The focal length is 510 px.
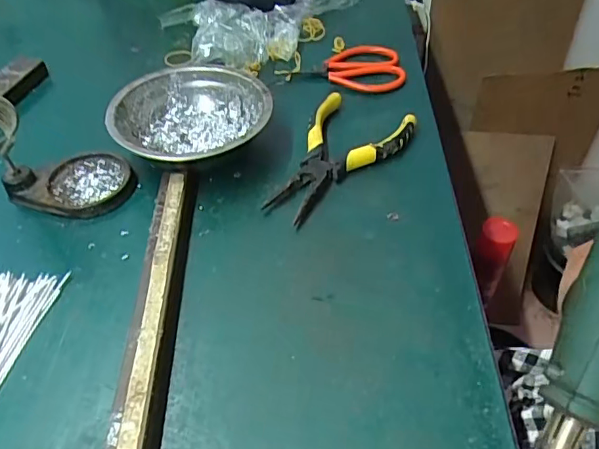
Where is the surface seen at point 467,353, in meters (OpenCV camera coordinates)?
(0.099, 0.076, 0.301)

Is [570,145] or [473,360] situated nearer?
[473,360]

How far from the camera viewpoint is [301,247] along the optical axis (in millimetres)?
363

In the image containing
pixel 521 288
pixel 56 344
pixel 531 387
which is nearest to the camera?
pixel 56 344

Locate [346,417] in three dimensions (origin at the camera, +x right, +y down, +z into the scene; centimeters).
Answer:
(2.5, 10.5, 27.7)

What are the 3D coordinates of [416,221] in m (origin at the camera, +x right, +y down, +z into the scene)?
(0.086, -0.002, 0.375)

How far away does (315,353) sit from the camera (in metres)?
0.303

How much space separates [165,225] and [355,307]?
5.57 inches

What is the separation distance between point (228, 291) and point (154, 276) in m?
0.049

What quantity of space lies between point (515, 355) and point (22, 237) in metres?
0.393

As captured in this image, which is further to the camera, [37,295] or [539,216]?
[539,216]

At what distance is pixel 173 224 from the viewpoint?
35.3cm

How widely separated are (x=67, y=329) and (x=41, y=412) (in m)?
0.053

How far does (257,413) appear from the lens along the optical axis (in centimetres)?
28.0

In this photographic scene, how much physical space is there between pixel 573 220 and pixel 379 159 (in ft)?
2.574

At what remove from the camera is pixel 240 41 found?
0.491m

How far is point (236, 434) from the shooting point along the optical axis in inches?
10.69

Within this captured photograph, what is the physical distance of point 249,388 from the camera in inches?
11.41

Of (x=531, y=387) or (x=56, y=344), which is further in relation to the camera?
(x=531, y=387)

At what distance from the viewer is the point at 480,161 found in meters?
0.975

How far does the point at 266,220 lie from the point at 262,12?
0.788ft

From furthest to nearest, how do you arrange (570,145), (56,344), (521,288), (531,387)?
(521,288) → (570,145) → (531,387) → (56,344)

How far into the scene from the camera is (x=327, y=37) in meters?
0.529
